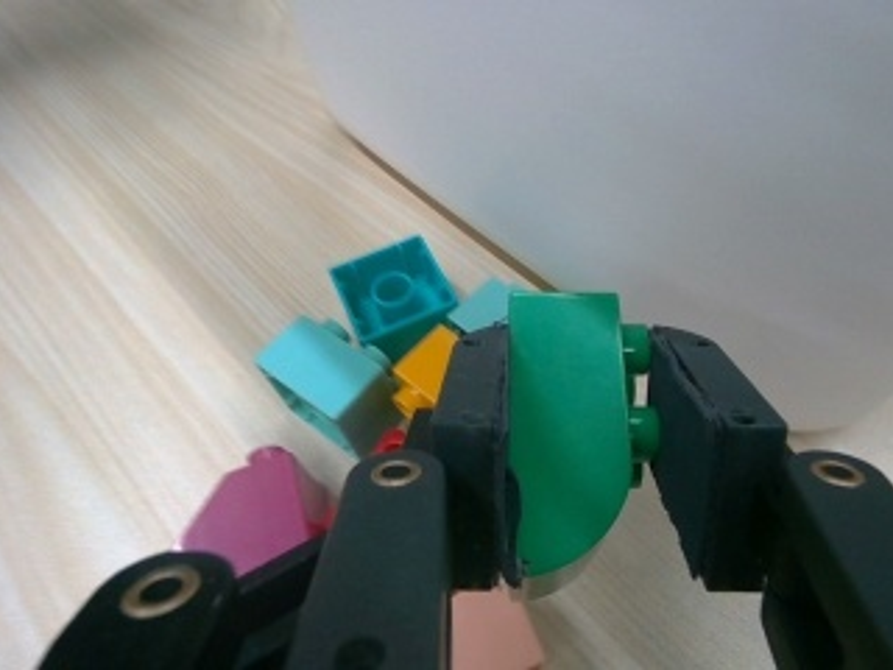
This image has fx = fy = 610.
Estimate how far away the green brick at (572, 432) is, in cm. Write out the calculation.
Actual size: about 4.7 cm
Opposite edges: (572, 294), (572, 568)
Size in the image = 568 - 294 = 274 px
Distance from the camera = focal length * actual size / size in the image = 610 * 4.7 / 274 = 10.5 cm
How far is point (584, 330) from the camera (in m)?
0.11
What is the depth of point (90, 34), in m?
0.31
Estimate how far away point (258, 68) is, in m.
0.29
